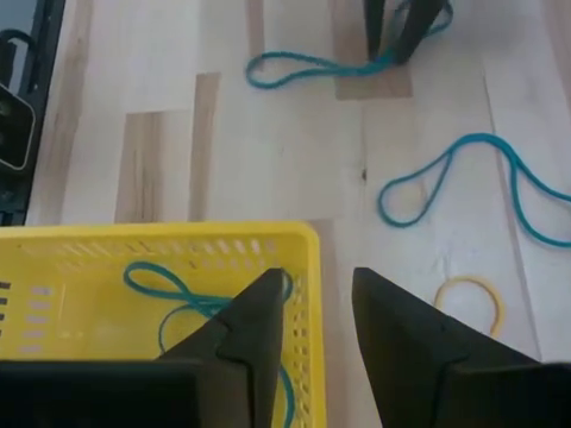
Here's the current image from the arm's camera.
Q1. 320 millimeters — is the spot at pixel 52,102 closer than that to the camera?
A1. yes

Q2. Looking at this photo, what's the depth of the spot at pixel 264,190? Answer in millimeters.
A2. 218

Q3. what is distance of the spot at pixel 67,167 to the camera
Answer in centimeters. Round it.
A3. 23

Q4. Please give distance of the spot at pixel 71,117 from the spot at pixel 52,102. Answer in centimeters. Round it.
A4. 2

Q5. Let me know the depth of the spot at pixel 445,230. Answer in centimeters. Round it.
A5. 21

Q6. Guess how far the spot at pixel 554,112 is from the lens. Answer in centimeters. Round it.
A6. 22

